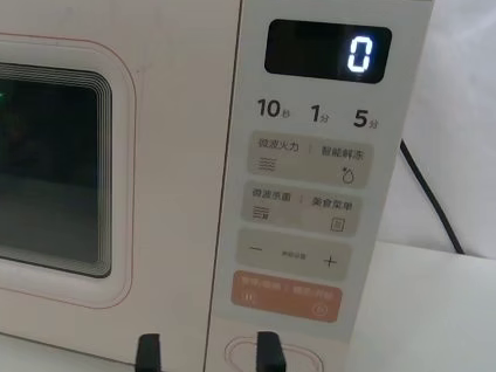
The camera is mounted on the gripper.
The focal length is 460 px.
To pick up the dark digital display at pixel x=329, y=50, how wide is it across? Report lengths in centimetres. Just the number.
2.4
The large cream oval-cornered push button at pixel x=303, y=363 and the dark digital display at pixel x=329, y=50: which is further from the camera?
large cream oval-cornered push button
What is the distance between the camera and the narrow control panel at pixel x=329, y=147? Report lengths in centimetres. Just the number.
22.2
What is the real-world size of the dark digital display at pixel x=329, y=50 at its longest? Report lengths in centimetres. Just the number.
5.3
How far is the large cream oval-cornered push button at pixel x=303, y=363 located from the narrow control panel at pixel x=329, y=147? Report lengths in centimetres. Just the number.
12.9
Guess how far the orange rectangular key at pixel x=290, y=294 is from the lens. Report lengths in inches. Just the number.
10.0
